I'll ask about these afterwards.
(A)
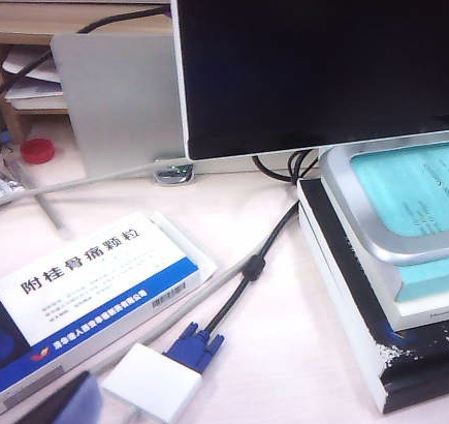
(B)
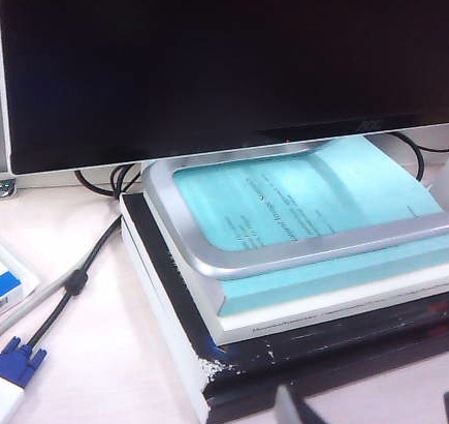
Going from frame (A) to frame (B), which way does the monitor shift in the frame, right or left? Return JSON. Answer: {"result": "left"}
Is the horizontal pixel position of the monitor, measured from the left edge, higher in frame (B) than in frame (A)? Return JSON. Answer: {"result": "no"}
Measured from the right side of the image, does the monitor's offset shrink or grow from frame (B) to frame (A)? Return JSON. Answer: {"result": "shrink"}
